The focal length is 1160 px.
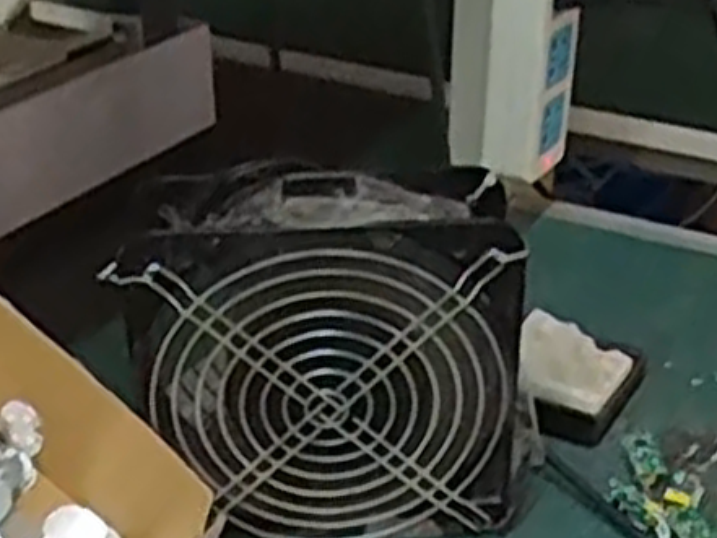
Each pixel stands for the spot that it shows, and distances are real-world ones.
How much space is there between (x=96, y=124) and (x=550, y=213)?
29.2cm

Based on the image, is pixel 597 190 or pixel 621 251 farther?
pixel 597 190

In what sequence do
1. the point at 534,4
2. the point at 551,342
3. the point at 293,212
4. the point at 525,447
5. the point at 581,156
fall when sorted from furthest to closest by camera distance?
the point at 581,156 → the point at 534,4 → the point at 551,342 → the point at 525,447 → the point at 293,212

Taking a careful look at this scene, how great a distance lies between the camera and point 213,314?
42.6 cm

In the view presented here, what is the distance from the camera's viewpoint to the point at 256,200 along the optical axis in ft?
1.45

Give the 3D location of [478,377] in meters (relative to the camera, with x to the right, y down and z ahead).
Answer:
(0.046, 0.042, 0.448)

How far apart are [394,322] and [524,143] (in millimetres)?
293

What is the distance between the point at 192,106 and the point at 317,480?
0.42m

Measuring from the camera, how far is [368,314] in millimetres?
432

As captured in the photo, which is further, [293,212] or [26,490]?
[26,490]

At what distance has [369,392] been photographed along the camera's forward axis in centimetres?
45.0

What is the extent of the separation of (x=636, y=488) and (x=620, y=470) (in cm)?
1.4

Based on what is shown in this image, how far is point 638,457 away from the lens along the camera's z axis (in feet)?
1.70

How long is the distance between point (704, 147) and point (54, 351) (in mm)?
556

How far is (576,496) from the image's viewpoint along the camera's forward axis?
0.51 metres

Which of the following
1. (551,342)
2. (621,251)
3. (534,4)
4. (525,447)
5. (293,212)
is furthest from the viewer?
(621,251)

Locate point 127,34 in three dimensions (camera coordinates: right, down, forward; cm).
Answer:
(-15.0, -15.2, 76.3)

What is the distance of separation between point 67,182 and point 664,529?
0.42 meters

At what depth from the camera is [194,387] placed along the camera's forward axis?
449 millimetres

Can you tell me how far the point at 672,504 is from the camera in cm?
49.2

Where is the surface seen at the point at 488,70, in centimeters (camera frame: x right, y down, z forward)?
(7.5, -11.5, 68.3)

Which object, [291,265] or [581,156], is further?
[581,156]

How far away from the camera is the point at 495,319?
439mm
